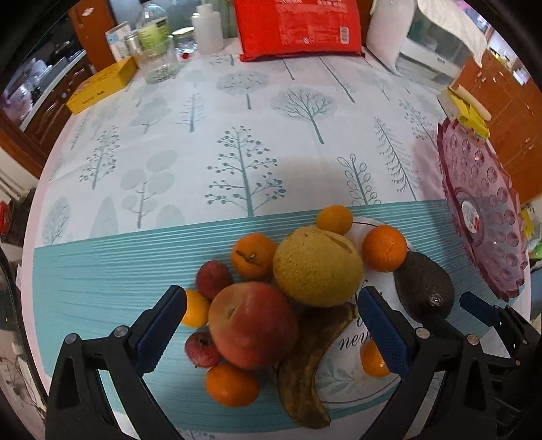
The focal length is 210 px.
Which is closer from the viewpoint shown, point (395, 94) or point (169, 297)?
point (169, 297)

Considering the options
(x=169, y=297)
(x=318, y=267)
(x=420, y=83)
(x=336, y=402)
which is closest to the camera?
(x=169, y=297)

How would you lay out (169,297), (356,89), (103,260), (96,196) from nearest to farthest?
(169,297)
(103,260)
(96,196)
(356,89)

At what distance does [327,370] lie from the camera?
16.0cm

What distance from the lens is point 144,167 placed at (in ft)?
0.731

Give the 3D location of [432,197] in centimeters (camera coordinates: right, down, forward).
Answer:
(22.4, -4.5, 22.1)

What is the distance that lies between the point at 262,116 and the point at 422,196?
239 mm

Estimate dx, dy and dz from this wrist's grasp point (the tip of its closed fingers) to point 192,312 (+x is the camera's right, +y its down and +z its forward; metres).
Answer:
(-0.062, 0.032, 0.020)

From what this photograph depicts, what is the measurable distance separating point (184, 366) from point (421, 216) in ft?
1.035

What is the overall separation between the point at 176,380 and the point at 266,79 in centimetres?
42.8

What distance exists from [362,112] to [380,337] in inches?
12.16

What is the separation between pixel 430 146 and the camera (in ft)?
0.827

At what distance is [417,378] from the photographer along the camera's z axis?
41mm

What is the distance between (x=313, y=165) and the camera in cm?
22.6

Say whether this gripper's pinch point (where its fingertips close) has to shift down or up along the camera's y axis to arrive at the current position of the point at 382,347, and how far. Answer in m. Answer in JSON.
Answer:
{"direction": "down", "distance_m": 0.020}

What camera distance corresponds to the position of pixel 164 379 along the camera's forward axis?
15.0cm

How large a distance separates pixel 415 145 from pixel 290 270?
11.49 inches

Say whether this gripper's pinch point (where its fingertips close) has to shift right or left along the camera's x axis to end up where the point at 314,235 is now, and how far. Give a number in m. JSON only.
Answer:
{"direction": "right", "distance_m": 0.030}

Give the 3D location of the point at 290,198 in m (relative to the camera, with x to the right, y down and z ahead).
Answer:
(0.021, -0.031, 0.212)

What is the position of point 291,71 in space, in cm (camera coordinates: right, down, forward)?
(3.8, -28.1, 29.2)

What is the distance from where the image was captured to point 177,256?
0.191m

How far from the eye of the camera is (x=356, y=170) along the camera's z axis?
0.742 feet

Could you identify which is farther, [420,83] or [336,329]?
[420,83]

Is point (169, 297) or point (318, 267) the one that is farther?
point (318, 267)

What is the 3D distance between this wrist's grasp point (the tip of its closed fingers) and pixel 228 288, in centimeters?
3.4

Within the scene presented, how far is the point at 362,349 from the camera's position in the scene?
0.162 metres

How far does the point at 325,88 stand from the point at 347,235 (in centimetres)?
25.1
